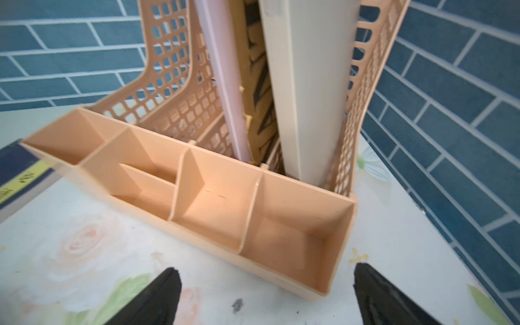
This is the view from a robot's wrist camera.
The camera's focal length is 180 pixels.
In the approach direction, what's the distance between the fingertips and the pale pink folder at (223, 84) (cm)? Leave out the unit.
8.0

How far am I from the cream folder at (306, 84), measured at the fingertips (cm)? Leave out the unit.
11.7

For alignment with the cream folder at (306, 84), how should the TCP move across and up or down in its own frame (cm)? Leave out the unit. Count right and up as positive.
[3.1, 7.9]

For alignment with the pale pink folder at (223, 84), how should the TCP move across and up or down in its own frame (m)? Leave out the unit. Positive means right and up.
[-0.029, 0.079]

